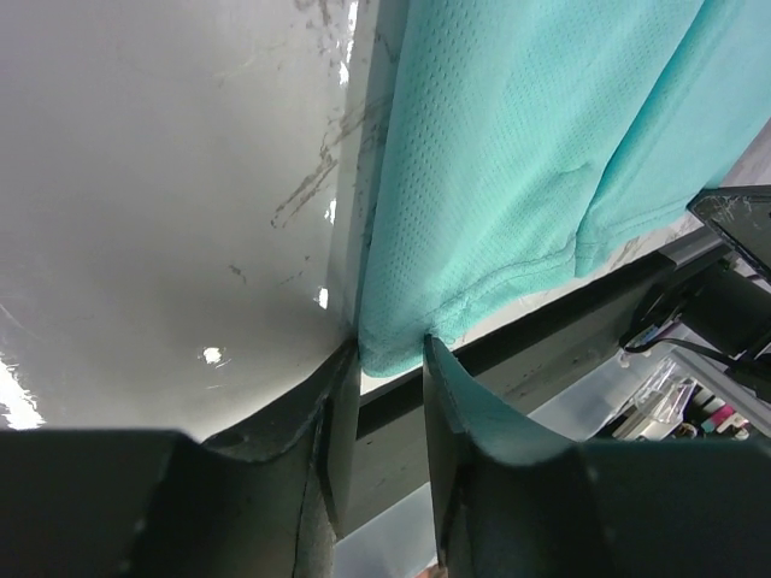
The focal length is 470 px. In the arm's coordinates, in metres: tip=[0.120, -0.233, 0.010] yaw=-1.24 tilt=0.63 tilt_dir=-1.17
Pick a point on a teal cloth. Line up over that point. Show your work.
Teal cloth: pixel (558, 129)
Where the gripper would land: (387, 350)
Offset right in the picture ~ 0.059 m
Offset up in the picture ~ 0.057 m
Picture right, in the arm's axes = (cos(yaw), sin(yaw)) = (cos(-1.24), sin(-1.24)) = (0.325, -0.946)
Picture up, in the arm's axes = (-sin(yaw), cos(yaw)) = (0.946, 0.325)
Move = offset right * picture right + offset up * picture up = 0.059 * (0.325, -0.946) + 0.057 * (0.946, 0.325) = (0.073, -0.037) m
Target = tip + move = (0.120, -0.233) + (0.073, -0.037) = (0.193, -0.270) m
Length of the move = sqrt(0.073**2 + (-0.037)**2) = 0.082 m
Lined up to begin with (within 0.02 m)? 0.082 >= 0.02, so no
